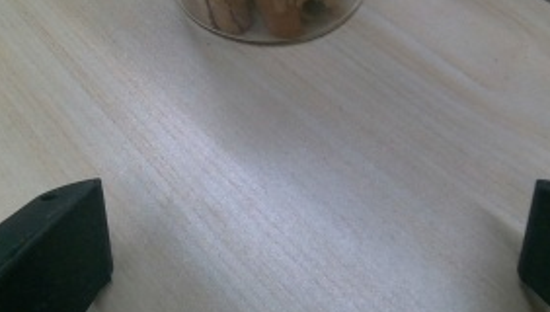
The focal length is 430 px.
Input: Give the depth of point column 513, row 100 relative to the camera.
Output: 11.8 centimetres
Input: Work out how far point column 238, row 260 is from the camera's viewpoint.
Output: 9.7 centimetres
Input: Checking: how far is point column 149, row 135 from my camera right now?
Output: 11.3 centimetres
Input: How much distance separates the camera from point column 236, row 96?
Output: 11.9 centimetres
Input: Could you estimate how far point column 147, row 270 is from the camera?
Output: 9.6 centimetres
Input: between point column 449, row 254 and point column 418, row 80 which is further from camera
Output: Point column 418, row 80
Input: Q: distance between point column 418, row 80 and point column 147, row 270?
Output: 8.8 centimetres
